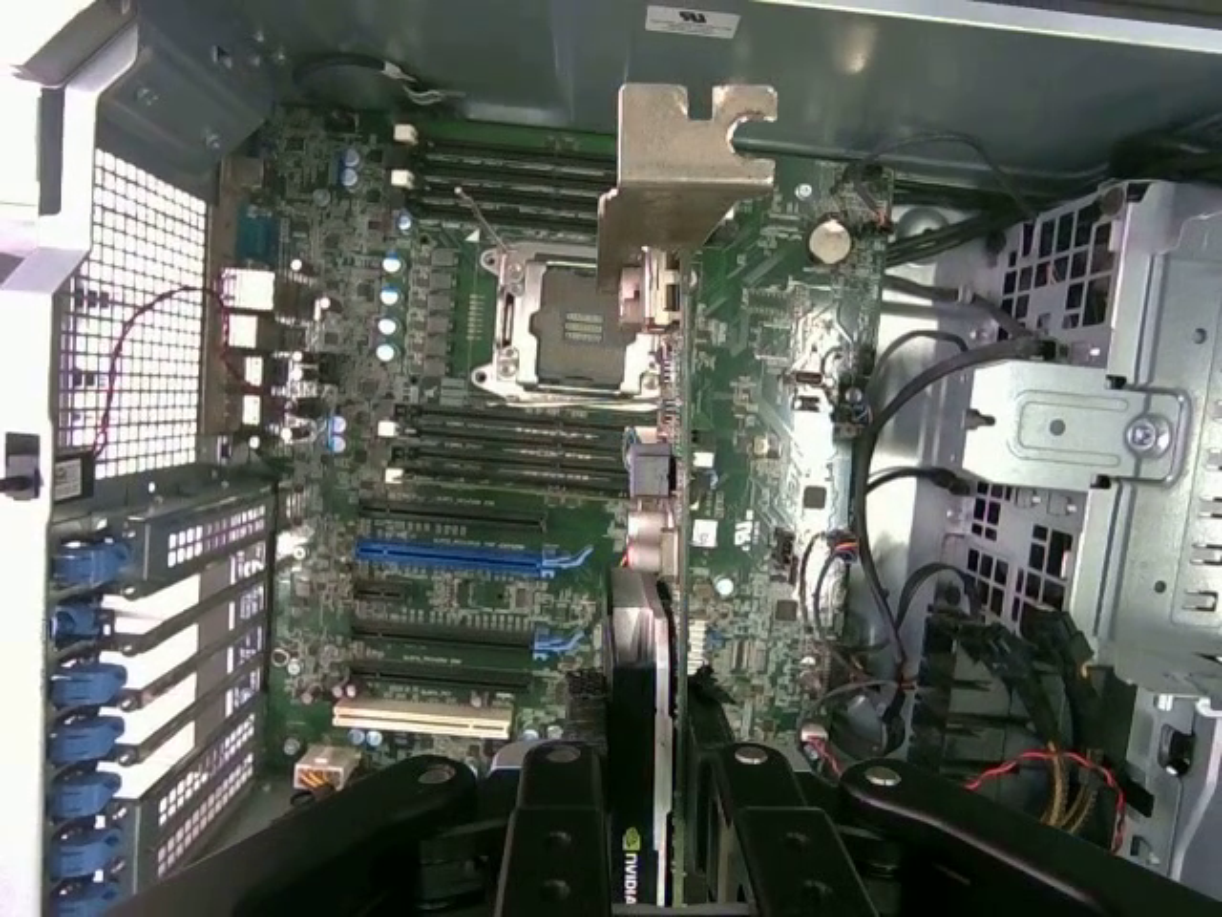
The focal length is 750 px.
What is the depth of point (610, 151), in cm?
35.1
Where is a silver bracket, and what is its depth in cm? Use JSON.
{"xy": [1058, 430], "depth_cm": 29.2}
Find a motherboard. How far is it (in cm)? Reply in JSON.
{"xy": [468, 428], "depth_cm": 36.2}
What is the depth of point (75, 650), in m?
0.253
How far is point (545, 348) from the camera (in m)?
0.358
